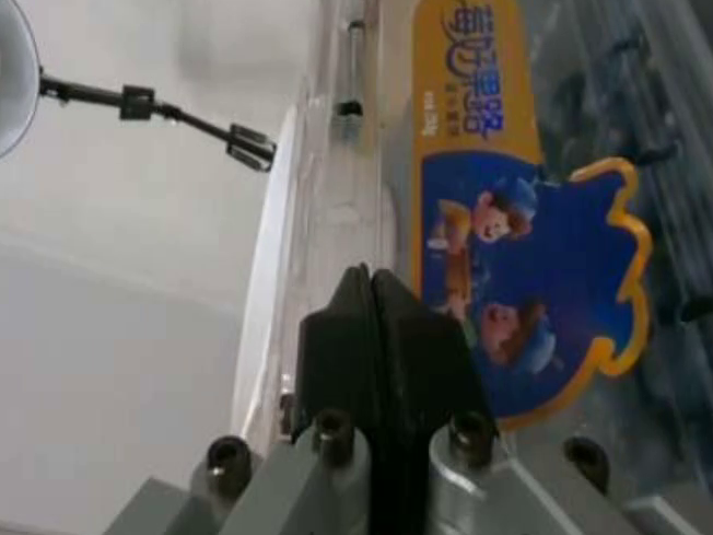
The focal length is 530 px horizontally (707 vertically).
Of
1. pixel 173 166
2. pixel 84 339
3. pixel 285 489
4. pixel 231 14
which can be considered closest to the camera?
pixel 285 489

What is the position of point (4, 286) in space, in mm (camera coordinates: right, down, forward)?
(-740, 29, 1068)

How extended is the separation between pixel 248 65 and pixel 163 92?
148 mm

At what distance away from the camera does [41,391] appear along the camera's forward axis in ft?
3.439

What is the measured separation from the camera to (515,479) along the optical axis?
8.0 cm

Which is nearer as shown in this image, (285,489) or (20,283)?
(285,489)

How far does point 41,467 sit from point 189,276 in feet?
1.357

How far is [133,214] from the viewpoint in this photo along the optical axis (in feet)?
3.339

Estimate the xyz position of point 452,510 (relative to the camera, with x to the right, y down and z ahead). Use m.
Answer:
(0.016, 0.030, 0.088)

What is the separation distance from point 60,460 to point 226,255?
45.8 cm

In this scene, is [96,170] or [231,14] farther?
[96,170]

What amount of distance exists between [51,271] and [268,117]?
61.4 centimetres

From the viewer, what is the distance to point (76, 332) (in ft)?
3.614

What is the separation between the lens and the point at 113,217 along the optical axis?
1.025 m

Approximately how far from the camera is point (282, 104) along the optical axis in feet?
2.697

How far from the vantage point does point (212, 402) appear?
118.7 centimetres

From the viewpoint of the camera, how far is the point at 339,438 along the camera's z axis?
89 millimetres

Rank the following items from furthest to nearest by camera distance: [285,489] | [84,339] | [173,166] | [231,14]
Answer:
[84,339], [173,166], [231,14], [285,489]

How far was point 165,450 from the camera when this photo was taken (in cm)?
112.1

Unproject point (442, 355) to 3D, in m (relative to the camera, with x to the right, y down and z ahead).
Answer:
(0.017, 0.013, 0.110)

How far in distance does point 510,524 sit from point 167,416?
1166 mm

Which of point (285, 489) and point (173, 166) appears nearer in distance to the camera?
point (285, 489)

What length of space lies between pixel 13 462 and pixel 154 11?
743mm
